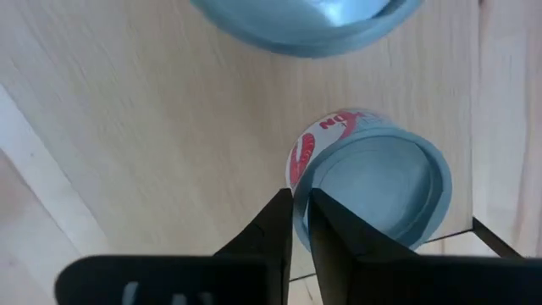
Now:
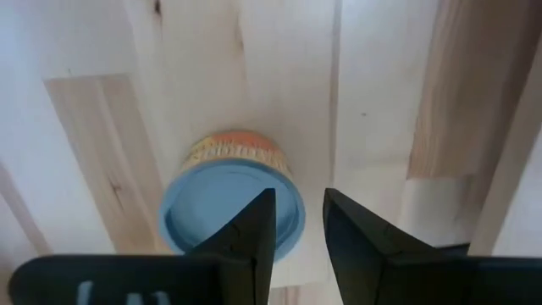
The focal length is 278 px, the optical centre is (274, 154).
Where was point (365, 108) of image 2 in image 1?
[29, 144]
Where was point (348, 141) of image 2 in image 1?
[36, 173]
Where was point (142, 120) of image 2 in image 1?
out of view
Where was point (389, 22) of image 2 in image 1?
out of view
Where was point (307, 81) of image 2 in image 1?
out of view
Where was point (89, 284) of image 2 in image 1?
on the gripper
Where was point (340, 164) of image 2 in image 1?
[44, 192]
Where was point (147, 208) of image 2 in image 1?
out of view
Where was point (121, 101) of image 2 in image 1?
out of view
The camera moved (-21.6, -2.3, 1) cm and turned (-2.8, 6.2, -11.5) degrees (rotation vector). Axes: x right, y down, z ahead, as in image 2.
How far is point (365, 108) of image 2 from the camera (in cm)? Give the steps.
Match in image 1: (29, 144)
Lens distortion: small
With the camera's turn undone = (29, 144) rotated by (2.8, -6.2, 11.5) degrees = (-23, 71)
Disparity in x = -23 − 365 = -388 px
Pixels from centre = -23 − 274 = -297 px
Depth = (focal length × move right − pixels from centre × move ahead) / disparity = (278 × (-21.6) − (-297) × 1) / (-388) = (-6004.8 − (-297)) / (-388) = -5707.8 / (-388) = 14.7 cm
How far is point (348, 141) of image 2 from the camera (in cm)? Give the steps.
Match in image 1: (36, 173)
Lens distortion: small
With the camera's turn undone = (36, 173) rotated by (2.8, -6.2, 11.5) degrees = (-20, 104)
Disparity in x = -20 − 348 = -368 px
Pixels from centre = -20 − 274 = -294 px
Depth = (focal length × move right − pixels from centre × move ahead) / disparity = (278 × (-21.6) − (-294) × 1) / (-368) = (-6004.8 − (-294)) / (-368) = -5710.8 / (-368) = 15.5 cm
